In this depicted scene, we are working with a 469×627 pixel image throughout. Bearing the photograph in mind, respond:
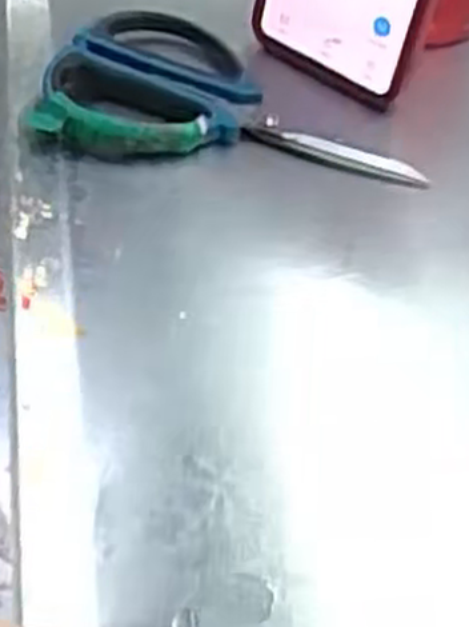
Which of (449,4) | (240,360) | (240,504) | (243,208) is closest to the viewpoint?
(240,504)

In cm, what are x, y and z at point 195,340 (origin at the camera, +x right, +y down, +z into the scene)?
(-1.4, 0.9, 38.1)

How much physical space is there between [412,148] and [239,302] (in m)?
0.118

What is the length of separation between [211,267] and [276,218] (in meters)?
0.037

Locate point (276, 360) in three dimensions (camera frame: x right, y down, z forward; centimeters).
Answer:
(1.5, 1.6, 37.3)

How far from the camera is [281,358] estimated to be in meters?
0.374

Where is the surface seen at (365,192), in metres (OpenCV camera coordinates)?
(0.054, -0.049, 0.430)

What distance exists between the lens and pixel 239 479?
34.4cm

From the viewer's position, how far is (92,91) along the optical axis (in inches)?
17.92

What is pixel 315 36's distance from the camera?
467 mm

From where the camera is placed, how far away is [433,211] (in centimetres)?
42.8

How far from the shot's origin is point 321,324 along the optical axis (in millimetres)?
384

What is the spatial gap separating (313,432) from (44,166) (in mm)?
163

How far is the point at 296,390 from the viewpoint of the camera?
0.365 m

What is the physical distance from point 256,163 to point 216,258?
0.194 feet

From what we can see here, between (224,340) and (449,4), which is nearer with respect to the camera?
(224,340)

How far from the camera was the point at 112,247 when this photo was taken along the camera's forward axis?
0.401 metres

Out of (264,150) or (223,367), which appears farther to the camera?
(264,150)

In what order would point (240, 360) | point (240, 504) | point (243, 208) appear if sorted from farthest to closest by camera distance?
point (243, 208) > point (240, 360) > point (240, 504)

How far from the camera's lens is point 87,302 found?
390 millimetres

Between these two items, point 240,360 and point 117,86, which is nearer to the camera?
point 240,360

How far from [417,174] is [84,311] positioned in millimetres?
152

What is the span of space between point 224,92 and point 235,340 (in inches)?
5.12
